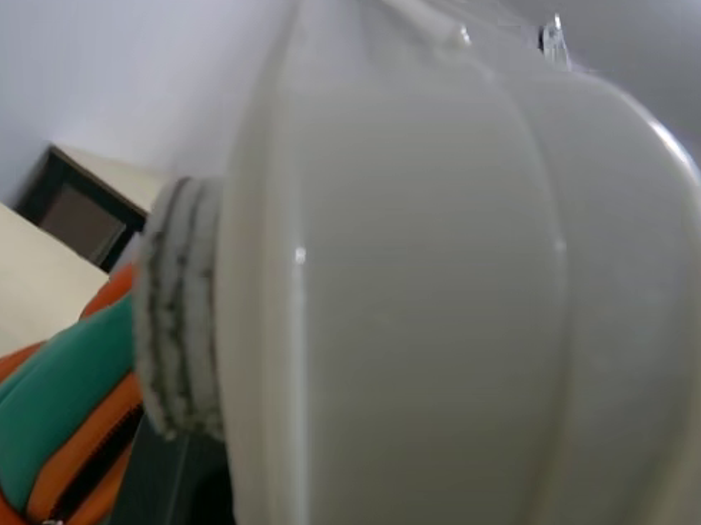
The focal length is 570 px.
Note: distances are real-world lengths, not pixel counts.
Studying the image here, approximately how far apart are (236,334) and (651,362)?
4.6 cm

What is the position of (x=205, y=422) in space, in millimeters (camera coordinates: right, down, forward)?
(-17, 19, 66)

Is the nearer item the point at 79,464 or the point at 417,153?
the point at 417,153

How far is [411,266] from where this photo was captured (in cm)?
6.1

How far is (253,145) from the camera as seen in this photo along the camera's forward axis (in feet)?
0.22

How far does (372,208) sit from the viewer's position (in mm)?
62

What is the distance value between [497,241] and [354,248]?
0.62 inches

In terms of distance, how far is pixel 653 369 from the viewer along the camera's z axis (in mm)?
64

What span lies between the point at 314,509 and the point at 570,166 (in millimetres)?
48

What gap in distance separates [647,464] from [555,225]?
2.9 cm

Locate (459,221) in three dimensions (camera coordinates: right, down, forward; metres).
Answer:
(0.012, -0.005, 0.063)

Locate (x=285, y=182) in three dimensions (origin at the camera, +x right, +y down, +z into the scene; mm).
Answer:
(-7, -9, 62)

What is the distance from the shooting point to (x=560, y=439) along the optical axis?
62 millimetres

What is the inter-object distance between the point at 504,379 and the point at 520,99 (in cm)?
3.5

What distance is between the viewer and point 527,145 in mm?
67

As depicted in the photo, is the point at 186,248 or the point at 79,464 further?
the point at 79,464

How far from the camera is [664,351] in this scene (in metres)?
0.06

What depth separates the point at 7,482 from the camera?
9.6 centimetres

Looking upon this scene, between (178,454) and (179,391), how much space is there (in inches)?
0.49

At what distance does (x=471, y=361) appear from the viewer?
0.200 ft

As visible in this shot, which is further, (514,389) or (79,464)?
(79,464)
